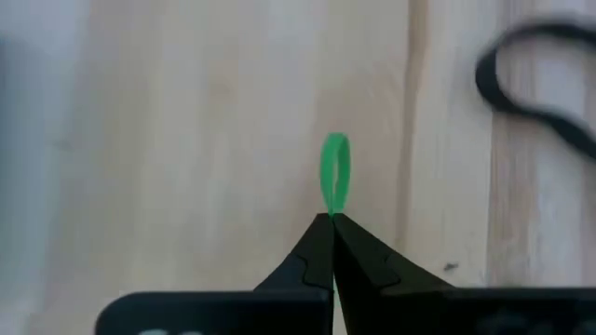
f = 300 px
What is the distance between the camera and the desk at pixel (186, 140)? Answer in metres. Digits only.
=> 0.16
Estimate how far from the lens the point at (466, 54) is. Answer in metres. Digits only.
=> 0.16
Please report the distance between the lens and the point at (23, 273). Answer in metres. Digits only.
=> 0.16
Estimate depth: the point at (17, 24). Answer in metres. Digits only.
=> 0.17
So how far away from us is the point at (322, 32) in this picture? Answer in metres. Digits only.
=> 0.16
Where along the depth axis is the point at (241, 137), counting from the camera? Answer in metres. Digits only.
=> 0.16
